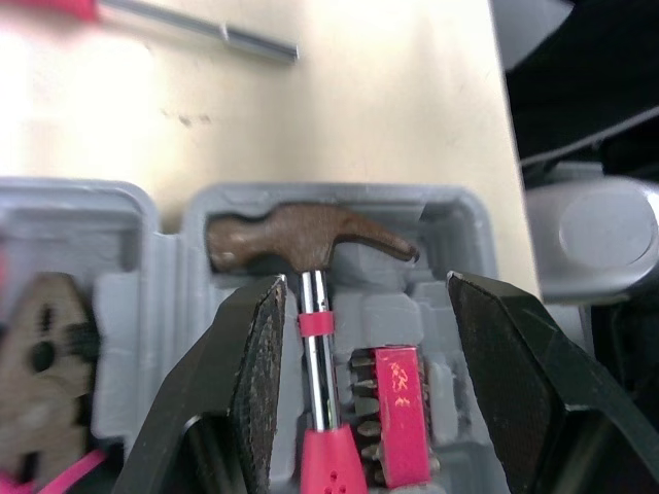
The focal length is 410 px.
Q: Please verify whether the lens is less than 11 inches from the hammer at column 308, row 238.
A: Yep.
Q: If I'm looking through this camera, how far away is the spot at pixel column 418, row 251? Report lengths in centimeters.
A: Looking through the camera, the spot at pixel column 418, row 251 is about 17.7 centimeters away.
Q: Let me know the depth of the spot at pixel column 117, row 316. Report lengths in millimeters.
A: The distance from the camera to the spot at pixel column 117, row 316 is 134 millimeters.
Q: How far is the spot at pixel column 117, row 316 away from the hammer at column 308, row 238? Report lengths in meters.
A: The estimated distance from the hammer at column 308, row 238 to the spot at pixel column 117, row 316 is 0.070 meters.
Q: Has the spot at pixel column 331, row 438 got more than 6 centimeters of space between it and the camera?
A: Yep.
